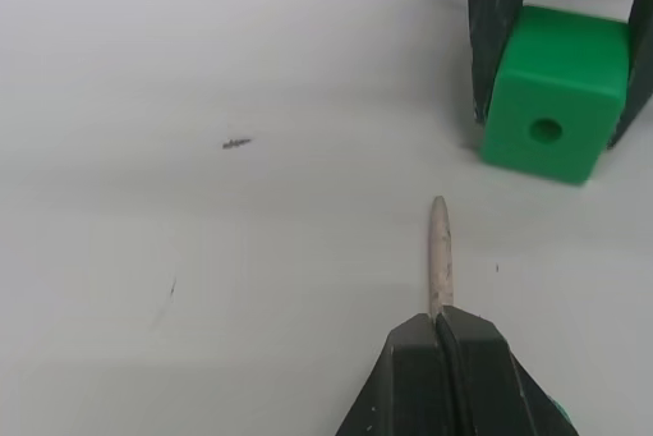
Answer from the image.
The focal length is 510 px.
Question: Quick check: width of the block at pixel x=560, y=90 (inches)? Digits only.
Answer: 1.1

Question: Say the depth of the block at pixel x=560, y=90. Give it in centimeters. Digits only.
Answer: 10.8

